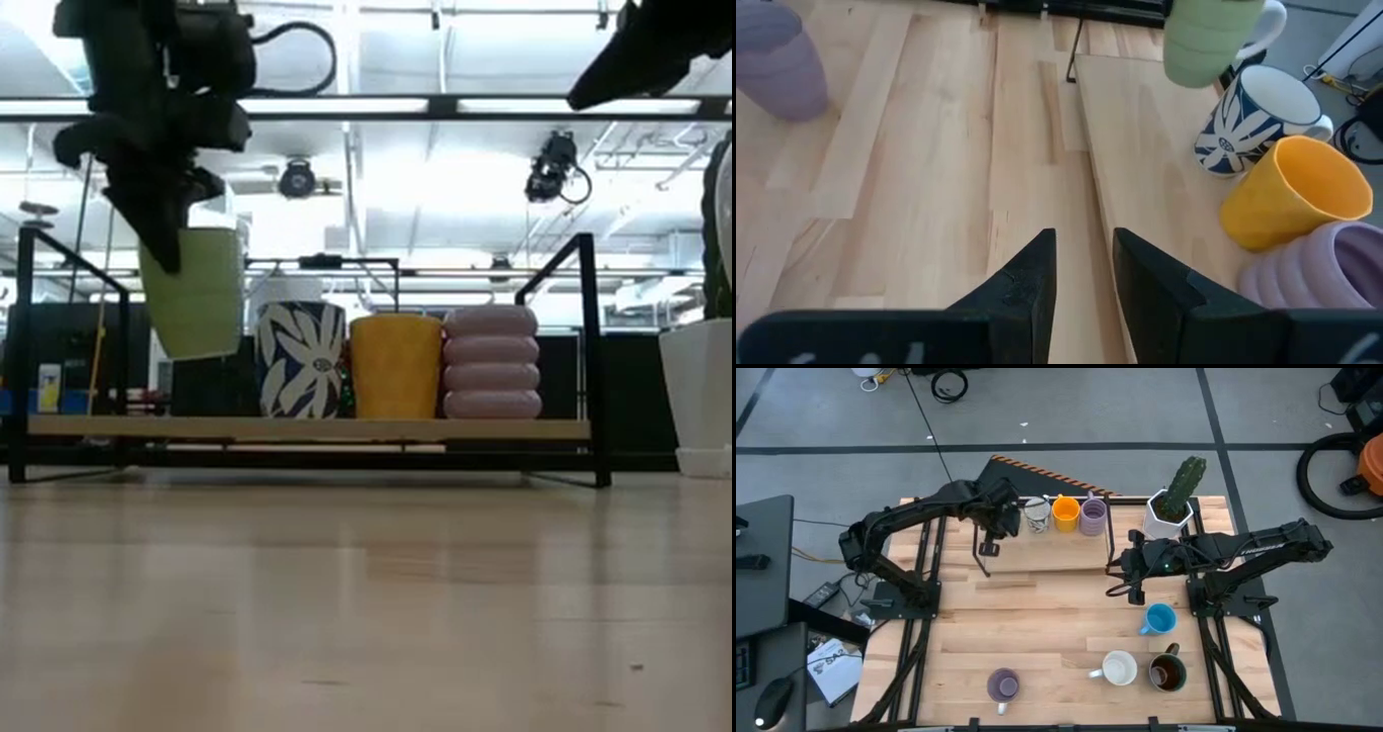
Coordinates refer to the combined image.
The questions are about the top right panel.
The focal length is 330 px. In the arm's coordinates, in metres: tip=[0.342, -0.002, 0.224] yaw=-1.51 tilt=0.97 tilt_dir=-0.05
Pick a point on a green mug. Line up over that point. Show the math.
Green mug: at (1209, 37)
Going straight down, the gripper lands at: (1026, 349)
Error right in the image ≈ 0.144 m
Error up in the image ≈ 0.245 m
Image right, in the arm's axes = (cos(yaw), sin(yaw)) = (cos(-1.51), sin(-1.51)) = (0.061, -0.998)
Image up, in the arm's axes = (-sin(yaw), cos(yaw)) = (0.998, 0.061)
Move = error right × image right + error up × image up = 0.144 × (0.061, -0.998) + 0.245 × (0.998, 0.061) = (0.253, -0.129) m
New position = tip + move = (0.342, -0.002) + (0.253, -0.129) = (0.595, -0.131) m
Distance to move = √(0.253² + (-0.129)²) = 0.284 m
Lined up before the move (within 0.02 m)? 0.284 ≥ 0.02, so no
